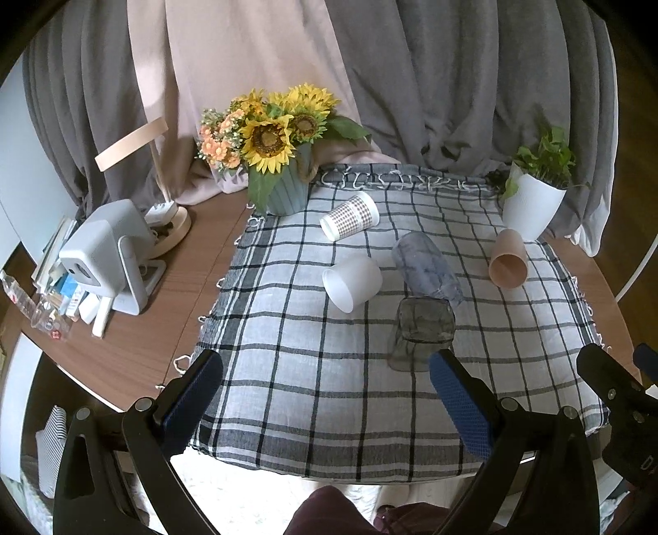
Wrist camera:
Between pixel (487, 138) and pixel (454, 322), the one closer to the camera is pixel (454, 322).
Comparing pixel (449, 219) and pixel (319, 121), the more distant object is pixel (449, 219).
Pixel (383, 119) sits 21 inches from the camera.
Pixel (454, 322) lies at a distance from pixel (449, 219) of about 13 inches.
Measured from the camera, pixel (334, 236) is 18 inches away.
